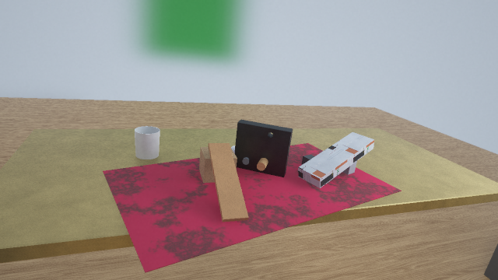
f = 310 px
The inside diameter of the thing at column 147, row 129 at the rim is 5.8 centimeters.
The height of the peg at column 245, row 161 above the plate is 0.7 centimeters.
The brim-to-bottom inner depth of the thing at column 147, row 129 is 6.6 centimeters.
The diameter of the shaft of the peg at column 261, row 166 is 2.1 centimeters.
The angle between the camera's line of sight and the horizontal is 20°.
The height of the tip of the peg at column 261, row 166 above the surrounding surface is 3.2 centimeters.
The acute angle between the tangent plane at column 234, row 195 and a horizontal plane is 21°.
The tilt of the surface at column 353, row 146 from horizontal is 16°.
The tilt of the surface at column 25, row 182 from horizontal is 0°.
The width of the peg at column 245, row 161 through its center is 1.7 centimeters.
